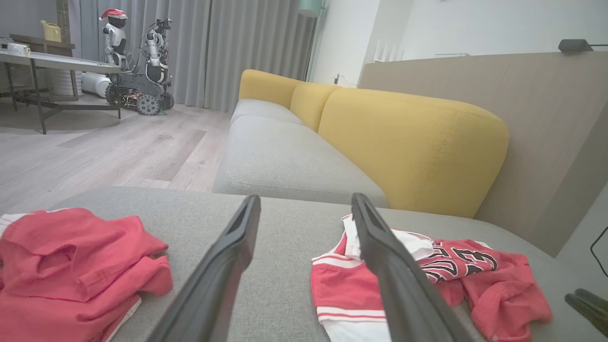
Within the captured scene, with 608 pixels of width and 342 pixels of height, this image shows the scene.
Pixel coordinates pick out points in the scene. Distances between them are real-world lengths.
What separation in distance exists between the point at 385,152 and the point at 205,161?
1179mm

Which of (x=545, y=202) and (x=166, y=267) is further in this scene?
(x=545, y=202)

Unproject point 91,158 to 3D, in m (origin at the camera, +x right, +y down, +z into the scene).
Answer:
(-1.174, -0.129, 1.246)

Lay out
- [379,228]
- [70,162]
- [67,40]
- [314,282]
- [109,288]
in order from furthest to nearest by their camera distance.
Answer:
[67,40] > [70,162] > [314,282] > [109,288] > [379,228]

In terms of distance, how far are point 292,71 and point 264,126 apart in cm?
260.7

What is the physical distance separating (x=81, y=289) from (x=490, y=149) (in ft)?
3.120

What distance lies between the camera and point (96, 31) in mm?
2750

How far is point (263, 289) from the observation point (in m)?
0.270

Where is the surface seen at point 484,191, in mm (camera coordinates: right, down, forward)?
(620, 34, 783)

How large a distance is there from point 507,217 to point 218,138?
2.067 meters

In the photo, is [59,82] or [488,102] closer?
[488,102]

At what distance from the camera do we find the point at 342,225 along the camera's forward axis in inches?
17.28

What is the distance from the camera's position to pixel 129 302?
0.675 ft

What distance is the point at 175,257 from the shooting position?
0.286 m

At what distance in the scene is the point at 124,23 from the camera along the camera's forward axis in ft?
8.578

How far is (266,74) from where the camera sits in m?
2.697

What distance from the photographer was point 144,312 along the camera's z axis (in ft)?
0.712

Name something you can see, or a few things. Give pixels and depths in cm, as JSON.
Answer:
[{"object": "grey seat", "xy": [280, 156], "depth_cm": 79.7}, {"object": "table", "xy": [57, 62], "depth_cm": 132.0}]
